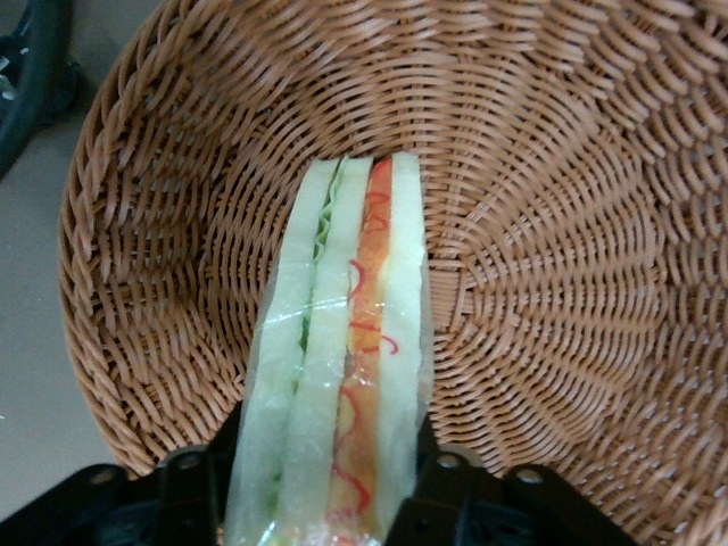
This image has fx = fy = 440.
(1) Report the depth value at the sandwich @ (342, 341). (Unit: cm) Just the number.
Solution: 13.1
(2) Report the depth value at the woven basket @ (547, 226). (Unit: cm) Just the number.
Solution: 19.3
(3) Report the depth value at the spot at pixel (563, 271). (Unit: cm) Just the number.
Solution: 19.6
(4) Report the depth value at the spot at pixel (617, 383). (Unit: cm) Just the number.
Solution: 20.9
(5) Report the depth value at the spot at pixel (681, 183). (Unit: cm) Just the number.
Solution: 18.1
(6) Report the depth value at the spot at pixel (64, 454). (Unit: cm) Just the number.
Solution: 25.4
